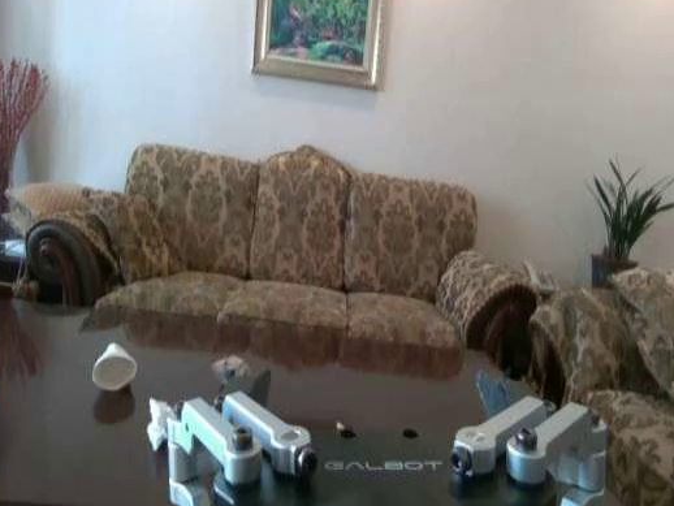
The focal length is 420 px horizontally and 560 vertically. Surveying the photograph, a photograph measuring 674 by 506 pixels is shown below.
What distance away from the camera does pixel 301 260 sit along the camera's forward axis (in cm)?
239.9

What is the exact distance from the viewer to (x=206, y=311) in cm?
184.9

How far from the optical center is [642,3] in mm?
2611

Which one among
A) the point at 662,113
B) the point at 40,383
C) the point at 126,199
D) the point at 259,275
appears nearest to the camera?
the point at 40,383

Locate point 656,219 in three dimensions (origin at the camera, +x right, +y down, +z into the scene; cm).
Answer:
(212.5, -16.9, 273.4)

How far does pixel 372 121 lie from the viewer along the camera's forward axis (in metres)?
2.690

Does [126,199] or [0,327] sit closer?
[0,327]

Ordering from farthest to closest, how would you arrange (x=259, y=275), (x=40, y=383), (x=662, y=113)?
1. (x=662, y=113)
2. (x=259, y=275)
3. (x=40, y=383)

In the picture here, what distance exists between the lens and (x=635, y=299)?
152.5cm

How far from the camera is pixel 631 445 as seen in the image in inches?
48.09

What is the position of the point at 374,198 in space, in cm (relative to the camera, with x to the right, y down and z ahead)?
(21.6, -23.9, 243.0)

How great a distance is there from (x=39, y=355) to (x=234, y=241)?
1.339 m

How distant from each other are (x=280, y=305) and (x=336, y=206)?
71.6 cm

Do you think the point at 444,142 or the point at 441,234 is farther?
the point at 444,142

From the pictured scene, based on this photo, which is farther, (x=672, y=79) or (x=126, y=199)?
(x=672, y=79)

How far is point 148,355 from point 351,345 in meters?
0.623

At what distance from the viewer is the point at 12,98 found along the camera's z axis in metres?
2.555

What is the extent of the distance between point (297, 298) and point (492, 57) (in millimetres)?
1730

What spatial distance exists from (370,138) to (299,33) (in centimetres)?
66.0

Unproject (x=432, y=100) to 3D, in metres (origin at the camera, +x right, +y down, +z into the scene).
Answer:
(0.614, -0.733, 2.673)

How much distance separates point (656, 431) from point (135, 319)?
163.2cm

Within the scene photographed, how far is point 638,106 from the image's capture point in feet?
8.751

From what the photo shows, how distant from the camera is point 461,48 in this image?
2643 millimetres
